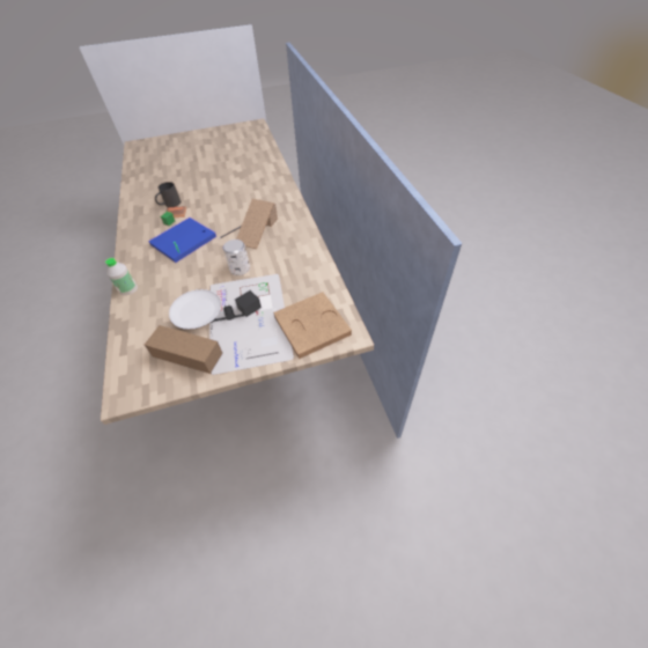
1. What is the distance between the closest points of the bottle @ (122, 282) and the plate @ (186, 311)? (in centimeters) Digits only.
18.1
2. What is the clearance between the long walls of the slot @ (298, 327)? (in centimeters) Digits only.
2.8
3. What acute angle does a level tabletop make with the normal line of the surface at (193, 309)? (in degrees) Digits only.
90
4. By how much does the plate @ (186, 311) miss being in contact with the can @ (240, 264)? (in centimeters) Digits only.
11.1
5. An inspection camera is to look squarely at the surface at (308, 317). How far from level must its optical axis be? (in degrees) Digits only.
90
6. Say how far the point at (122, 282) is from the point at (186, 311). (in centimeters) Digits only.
24.8
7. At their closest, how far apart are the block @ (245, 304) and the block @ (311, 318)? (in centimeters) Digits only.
6.1
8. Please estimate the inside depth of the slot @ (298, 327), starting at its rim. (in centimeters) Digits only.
0.7
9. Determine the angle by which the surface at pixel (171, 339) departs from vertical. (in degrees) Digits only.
90
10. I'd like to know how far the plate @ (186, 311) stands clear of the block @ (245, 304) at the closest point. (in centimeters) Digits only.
4.8
